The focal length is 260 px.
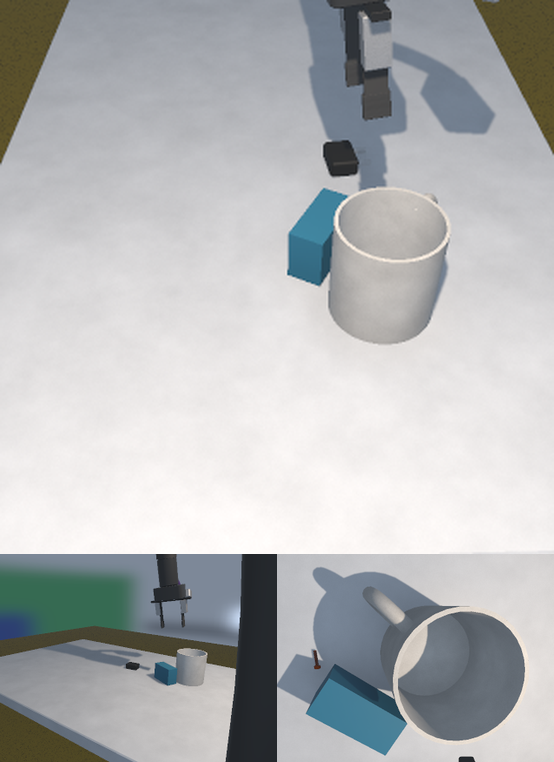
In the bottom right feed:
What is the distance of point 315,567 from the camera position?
21.9 cm

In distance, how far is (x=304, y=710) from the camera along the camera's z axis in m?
0.24

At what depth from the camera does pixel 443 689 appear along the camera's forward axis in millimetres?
261

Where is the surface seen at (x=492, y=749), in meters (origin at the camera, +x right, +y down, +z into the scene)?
(0.084, 0.100, 0.291)

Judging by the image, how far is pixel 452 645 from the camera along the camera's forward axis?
254 millimetres

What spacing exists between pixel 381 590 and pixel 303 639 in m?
0.08

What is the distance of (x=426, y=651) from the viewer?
0.25 meters

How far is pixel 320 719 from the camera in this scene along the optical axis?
195 millimetres

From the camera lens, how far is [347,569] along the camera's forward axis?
0.22 metres

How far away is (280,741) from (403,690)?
123mm

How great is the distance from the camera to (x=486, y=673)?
0.22m

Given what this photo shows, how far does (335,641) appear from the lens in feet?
0.77

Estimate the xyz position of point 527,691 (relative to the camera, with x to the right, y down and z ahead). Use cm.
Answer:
(11.8, 3.5, 28.6)

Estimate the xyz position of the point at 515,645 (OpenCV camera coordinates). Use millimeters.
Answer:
(65, -8, 174)
